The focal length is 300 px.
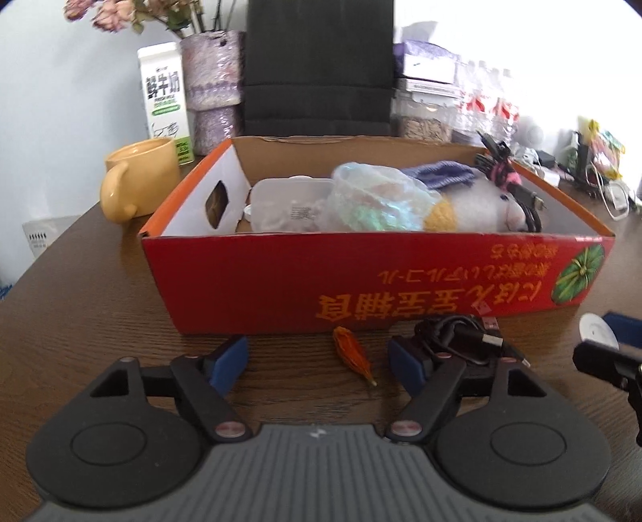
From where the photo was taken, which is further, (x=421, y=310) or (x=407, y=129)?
(x=407, y=129)

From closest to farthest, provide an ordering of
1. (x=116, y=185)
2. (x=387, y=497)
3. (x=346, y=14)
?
(x=387, y=497), (x=116, y=185), (x=346, y=14)

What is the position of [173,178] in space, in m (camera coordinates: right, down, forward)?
(-0.176, -0.109, 0.321)

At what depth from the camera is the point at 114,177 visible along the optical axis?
24.4cm

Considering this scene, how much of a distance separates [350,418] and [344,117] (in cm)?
47.1

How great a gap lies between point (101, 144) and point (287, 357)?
0.771m

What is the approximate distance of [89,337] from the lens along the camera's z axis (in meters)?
0.161

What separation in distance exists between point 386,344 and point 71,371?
204mm

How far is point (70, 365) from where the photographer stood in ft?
0.457

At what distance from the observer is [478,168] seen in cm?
20.9

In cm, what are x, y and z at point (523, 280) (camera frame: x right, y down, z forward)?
(12.9, 0.8, 15.8)

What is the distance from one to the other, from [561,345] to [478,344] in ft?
0.283

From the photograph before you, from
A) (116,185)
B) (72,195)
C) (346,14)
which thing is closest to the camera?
(116,185)

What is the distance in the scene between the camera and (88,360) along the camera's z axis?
14.6 cm

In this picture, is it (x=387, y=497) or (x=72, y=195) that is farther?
(x=72, y=195)

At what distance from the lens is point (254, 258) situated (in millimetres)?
133

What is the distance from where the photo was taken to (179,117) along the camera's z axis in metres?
0.423

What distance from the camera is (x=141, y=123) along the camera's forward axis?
0.552 meters

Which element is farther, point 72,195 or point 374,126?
point 72,195

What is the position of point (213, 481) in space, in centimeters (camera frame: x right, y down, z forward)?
(-1.9, 3.8, 4.1)

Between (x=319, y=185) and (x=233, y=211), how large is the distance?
0.365ft

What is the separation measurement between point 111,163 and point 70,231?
12.0 centimetres

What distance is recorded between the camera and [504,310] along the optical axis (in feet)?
0.574
